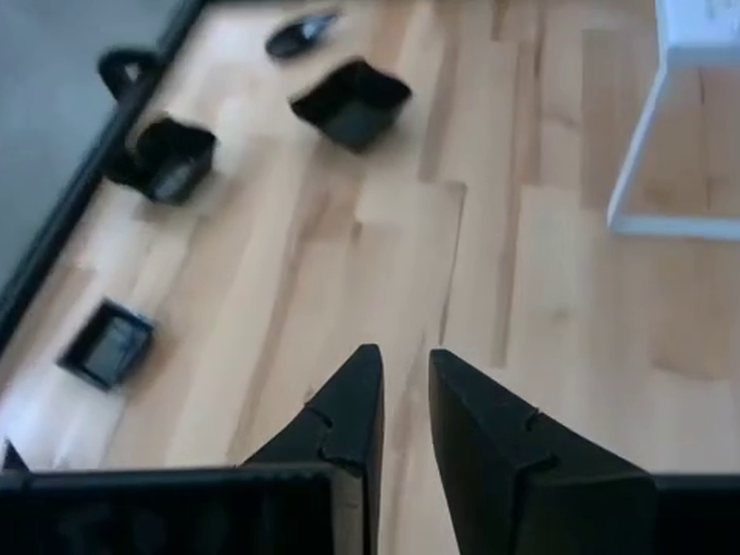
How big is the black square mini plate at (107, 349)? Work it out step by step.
Actual size ≈ 6.1 cm
Edge pixels: (85, 378), (134, 313)
Size in the image = √((134 - 85)² + (378 - 313)²) = 81 px
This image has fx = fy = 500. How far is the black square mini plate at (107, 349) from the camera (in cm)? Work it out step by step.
Distance from the camera = focal length · actual size / size in the image = 500 · 6.1 / 81 = 37.7 cm
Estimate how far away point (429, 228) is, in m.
0.397
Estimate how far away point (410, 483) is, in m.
0.306
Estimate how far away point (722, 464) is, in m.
0.278
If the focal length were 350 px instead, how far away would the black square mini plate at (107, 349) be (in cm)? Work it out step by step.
Distance from the camera = focal length · actual size / size in the image = 350 · 6.1 / 81 = 26.4 cm
